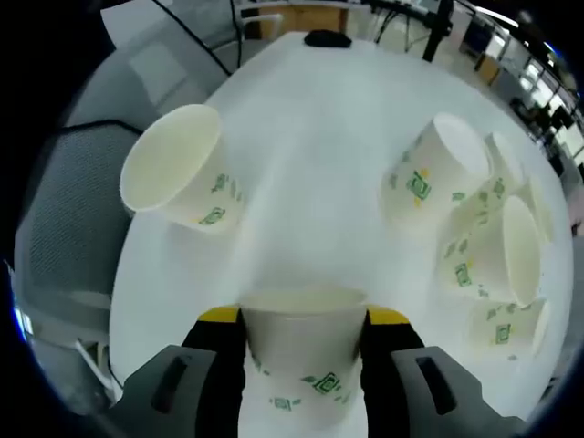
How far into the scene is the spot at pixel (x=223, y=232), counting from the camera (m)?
0.149 metres.
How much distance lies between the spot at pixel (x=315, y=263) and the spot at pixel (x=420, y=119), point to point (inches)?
8.9 inches.
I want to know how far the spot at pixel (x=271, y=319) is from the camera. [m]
0.074 metres.
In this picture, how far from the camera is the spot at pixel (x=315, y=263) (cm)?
14.0 centimetres.
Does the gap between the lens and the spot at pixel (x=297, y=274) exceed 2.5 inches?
Yes.
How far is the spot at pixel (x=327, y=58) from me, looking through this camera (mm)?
249 millimetres.
